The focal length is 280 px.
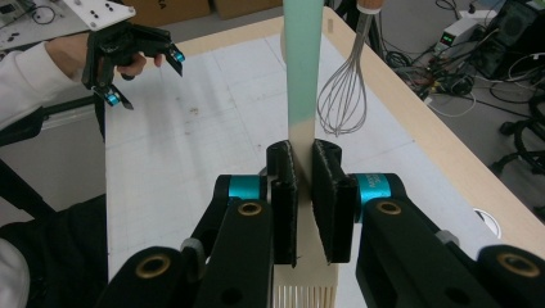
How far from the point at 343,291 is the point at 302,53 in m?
0.335

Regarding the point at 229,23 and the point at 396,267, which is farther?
the point at 229,23

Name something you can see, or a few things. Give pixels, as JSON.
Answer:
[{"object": "wire whisk", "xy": [345, 90]}]

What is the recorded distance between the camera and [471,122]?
4.157 ft

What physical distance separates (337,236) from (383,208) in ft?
0.056

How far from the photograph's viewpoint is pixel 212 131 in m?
0.506

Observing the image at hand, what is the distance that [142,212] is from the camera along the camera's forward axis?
1.386 ft

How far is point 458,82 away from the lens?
53.82 inches

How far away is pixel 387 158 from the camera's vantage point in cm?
45.1

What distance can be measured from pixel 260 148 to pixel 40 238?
1.477 ft

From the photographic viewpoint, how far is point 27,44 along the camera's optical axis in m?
1.730

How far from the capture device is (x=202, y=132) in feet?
1.659

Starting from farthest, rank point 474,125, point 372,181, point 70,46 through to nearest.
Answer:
point 474,125 > point 70,46 > point 372,181

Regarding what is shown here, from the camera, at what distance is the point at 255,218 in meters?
0.067

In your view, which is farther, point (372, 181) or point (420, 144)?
point (420, 144)

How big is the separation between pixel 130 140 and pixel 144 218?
0.165 metres

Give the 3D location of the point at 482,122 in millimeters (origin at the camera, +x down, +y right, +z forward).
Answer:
(-141, 957, 1263)

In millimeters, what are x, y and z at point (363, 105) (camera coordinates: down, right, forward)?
(-89, 169, 521)
